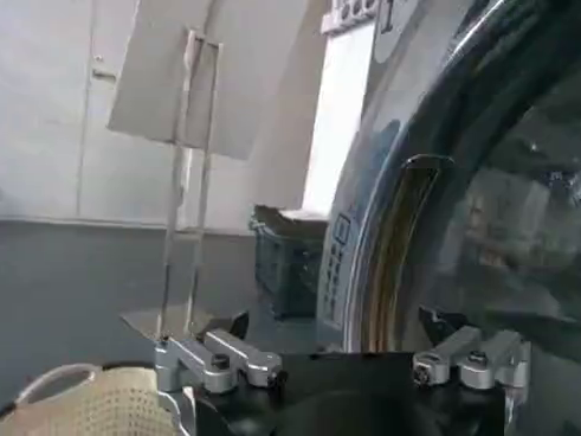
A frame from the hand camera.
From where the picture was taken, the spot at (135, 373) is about 62.5 cm away.
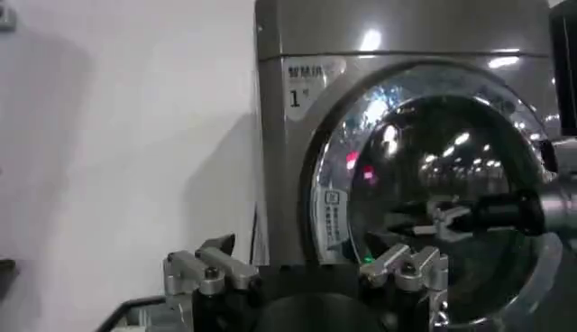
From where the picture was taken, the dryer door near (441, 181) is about 63.0 cm away.
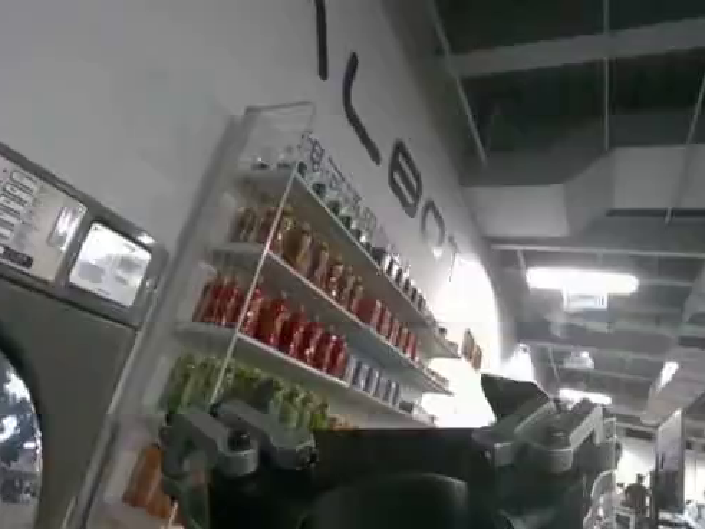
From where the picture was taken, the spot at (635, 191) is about 477.1 cm away.
